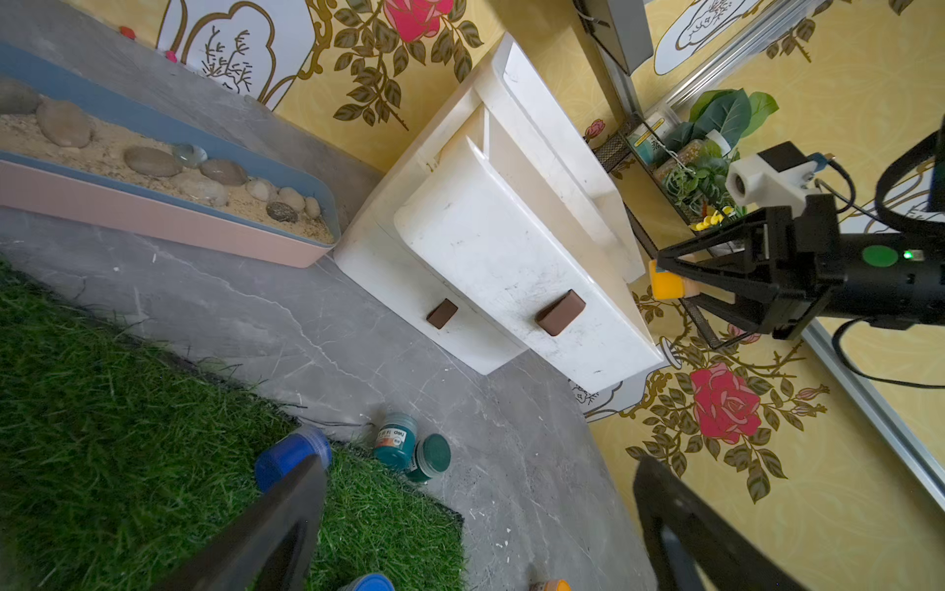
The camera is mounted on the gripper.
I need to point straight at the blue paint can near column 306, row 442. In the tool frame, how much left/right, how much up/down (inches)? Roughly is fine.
4 in left; 4 in down
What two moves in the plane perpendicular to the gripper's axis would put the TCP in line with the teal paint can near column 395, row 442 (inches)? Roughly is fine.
3 in left; 6 in down
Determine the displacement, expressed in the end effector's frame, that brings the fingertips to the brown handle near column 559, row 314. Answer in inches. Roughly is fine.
3 in right; 2 in down; 6 in forward
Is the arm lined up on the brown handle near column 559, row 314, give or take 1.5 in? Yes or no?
No
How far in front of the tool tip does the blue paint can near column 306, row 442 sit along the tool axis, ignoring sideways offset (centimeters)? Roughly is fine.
Approx. 9 cm
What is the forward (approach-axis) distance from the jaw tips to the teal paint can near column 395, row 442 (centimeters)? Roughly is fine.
Approx. 13 cm
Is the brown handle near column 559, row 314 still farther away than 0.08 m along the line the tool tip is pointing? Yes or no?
Yes
